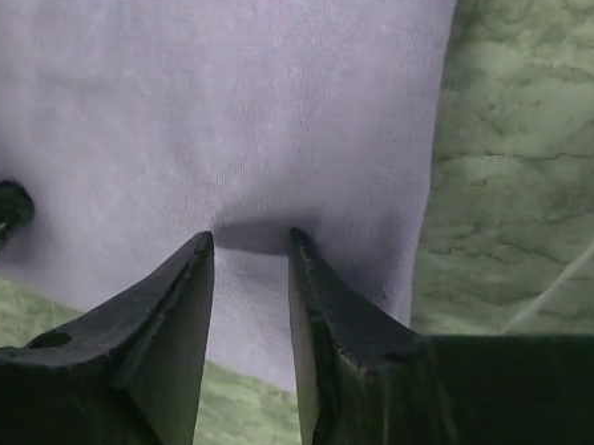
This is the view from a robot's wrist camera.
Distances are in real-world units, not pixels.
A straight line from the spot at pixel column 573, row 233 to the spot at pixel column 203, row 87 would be 9.3cm long.
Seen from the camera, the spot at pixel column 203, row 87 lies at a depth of 13.3cm.
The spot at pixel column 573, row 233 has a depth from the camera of 11.6cm.
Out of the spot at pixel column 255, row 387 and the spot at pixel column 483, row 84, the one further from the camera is the spot at pixel column 255, row 387.
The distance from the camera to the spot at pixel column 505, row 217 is 12.1cm.
